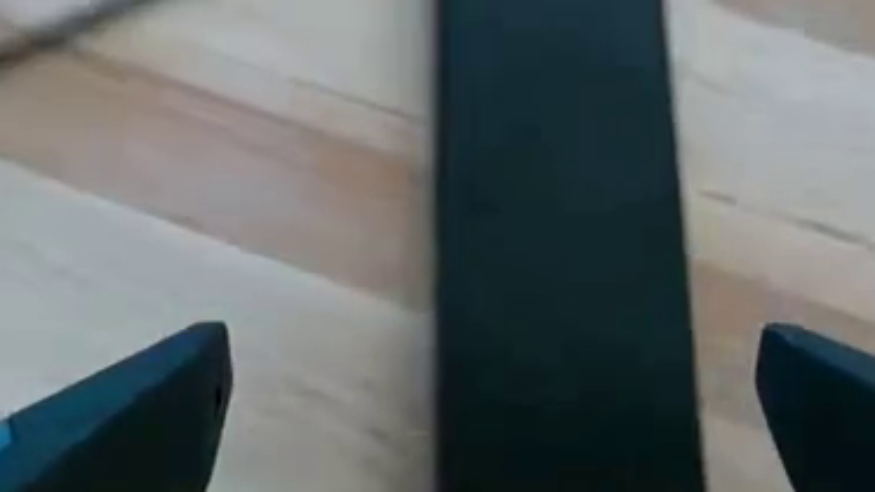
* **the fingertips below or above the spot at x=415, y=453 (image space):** Above.
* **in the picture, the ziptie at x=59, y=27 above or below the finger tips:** Above.
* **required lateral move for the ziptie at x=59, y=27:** Left.
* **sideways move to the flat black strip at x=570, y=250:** Right 1.7cm.
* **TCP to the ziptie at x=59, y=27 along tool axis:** 7.2cm.
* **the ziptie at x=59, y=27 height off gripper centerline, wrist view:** Up 3.9cm.
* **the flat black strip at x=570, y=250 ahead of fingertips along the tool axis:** 4.1cm.
